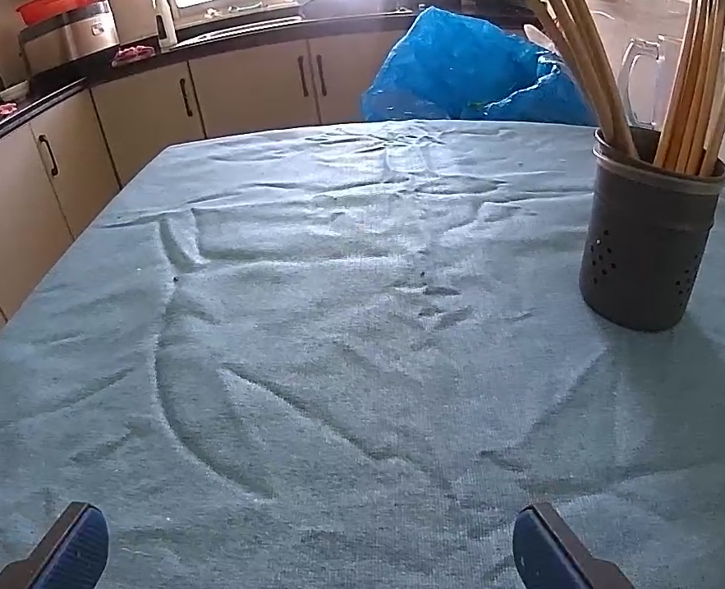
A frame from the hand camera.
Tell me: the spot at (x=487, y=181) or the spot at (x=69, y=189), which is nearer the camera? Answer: The spot at (x=487, y=181)
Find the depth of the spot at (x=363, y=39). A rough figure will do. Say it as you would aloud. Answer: One hundred thirty-six centimetres
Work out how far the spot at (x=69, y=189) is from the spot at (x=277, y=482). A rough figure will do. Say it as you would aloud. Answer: One hundred forty-three centimetres
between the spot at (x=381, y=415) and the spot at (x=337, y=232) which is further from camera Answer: The spot at (x=337, y=232)
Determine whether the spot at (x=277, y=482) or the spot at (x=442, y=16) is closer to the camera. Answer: The spot at (x=277, y=482)
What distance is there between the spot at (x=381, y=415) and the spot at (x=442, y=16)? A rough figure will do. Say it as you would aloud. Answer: Seventy-six centimetres
